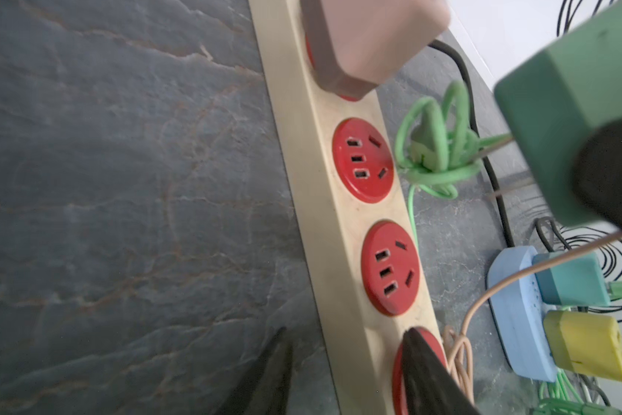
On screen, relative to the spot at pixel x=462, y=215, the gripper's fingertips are lower.
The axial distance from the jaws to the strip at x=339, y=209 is 0.8 in.
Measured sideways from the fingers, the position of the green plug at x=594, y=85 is 2.1 in to the right.
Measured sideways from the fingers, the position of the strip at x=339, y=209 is 0.1 in to the left.
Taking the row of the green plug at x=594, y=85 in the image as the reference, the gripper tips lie below it.
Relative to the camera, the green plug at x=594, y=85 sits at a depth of 2.1 in.
